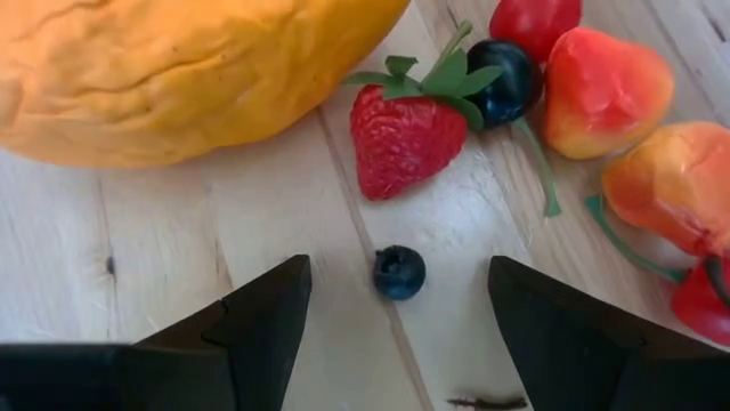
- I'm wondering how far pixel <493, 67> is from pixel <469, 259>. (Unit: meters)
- The distance is about 0.055 m.
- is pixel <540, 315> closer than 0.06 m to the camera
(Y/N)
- N.
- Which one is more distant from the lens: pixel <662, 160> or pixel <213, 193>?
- Pixel <213, 193> sits farther back.
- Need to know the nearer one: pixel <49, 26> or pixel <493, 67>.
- The closer one is pixel <49, 26>.
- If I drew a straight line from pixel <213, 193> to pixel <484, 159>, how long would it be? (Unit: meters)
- That's roughly 0.085 m.
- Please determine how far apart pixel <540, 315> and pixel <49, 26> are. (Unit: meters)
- They're about 0.116 m apart.
